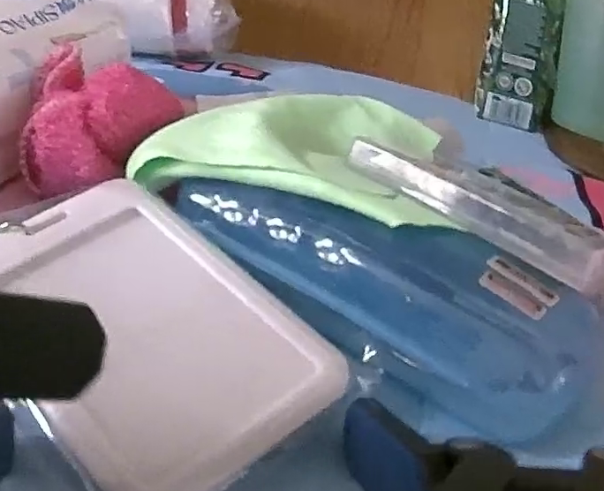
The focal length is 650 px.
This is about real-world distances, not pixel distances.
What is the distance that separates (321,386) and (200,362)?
2.9 cm

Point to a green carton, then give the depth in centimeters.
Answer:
(524,41), 39.9 centimeters

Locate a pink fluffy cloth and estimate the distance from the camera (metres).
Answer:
(96, 120), 0.217 metres

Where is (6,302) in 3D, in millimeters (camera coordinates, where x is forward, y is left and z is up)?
(94, 45, -9)

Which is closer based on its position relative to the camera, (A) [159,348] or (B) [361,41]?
(A) [159,348]

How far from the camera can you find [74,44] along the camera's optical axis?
27.1 cm

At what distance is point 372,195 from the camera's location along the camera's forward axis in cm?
18.7

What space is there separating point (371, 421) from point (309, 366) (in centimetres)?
3.5

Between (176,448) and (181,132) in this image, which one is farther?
(181,132)

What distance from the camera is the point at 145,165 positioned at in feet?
0.68

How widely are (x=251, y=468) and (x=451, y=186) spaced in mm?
106

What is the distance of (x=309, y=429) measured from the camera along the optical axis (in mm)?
160

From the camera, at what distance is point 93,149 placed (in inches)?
8.47

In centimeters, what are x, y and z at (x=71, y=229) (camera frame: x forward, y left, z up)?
(18.3, 6.7, 0.5)

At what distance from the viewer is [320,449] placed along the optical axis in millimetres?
156

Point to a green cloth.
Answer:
[282,138]

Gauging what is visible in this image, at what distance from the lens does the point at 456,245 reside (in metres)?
0.18

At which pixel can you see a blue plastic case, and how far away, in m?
(414, 288), 0.169 m

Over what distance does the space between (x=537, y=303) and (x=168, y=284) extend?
9.8cm

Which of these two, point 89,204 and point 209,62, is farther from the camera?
point 209,62

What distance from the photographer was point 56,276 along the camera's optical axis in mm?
167
